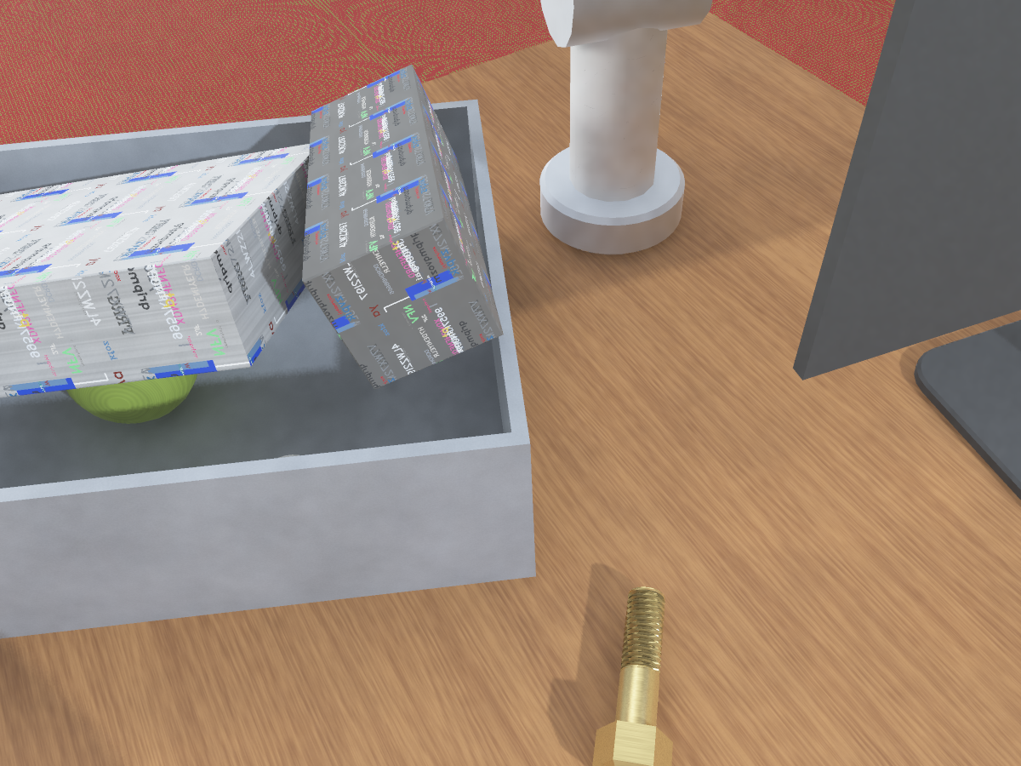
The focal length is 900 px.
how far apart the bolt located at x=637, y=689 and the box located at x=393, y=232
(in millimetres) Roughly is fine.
243

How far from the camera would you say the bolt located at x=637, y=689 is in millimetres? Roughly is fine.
430

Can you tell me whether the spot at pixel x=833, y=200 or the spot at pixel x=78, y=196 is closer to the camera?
spot at pixel x=78, y=196

